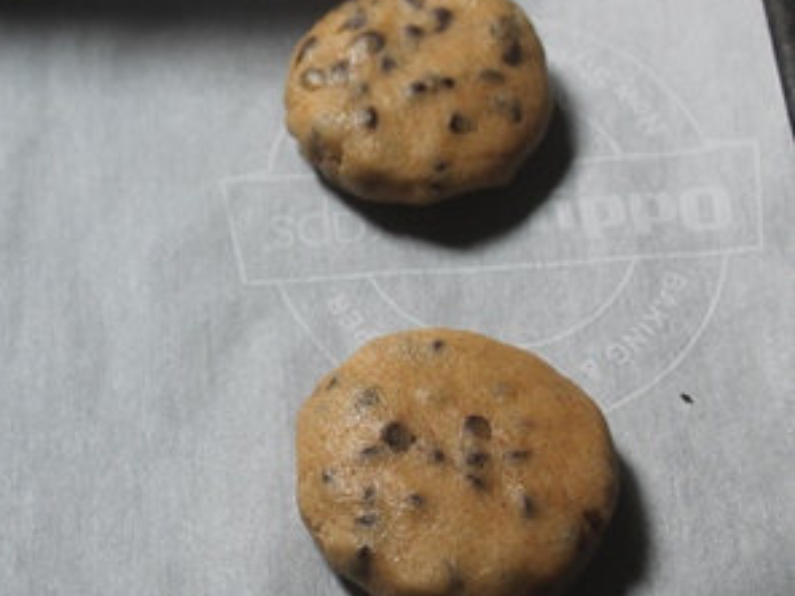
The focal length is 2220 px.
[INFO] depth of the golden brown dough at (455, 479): 0.48 meters.
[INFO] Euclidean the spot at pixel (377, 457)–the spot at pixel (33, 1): 0.15 meters.
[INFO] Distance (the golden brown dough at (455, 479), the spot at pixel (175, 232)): 0.09 meters.
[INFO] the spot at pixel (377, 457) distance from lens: 0.48 meters.
